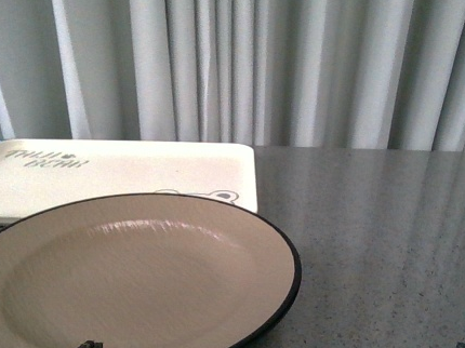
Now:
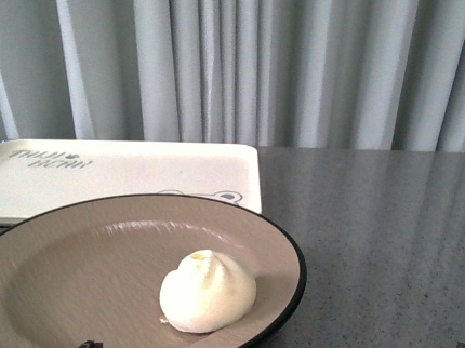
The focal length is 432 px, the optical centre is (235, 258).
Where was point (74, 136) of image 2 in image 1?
[70, 136]
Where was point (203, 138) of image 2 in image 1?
[200, 138]
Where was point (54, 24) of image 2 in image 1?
[50, 23]
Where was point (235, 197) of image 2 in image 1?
[231, 196]
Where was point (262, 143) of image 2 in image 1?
[258, 142]
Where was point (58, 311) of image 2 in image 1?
[54, 311]
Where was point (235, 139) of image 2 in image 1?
[231, 139]
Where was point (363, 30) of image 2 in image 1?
[359, 29]
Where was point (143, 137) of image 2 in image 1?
[139, 137]
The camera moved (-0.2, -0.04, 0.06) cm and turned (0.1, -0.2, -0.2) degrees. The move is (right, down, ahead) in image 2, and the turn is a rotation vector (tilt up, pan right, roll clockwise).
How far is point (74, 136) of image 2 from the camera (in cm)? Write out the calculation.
Match in image 1: (70, 136)
Lens distortion: small
Without the rotation = (70, 136) rotated by (-0.1, 0.2, 0.2) degrees = (72, 136)
Parallax in x = 72 - 74 = -2 px, too small to triangulate
Estimated depth: about 72.6 cm
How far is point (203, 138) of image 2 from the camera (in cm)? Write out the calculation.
Match in image 1: (200, 138)
Lens distortion: small
Without the rotation = (200, 138) rotated by (-0.1, 0.2, 0.2) degrees = (202, 139)
Parallax in x = 202 - 203 = -1 px, too small to triangulate
Estimated depth: about 70.2 cm
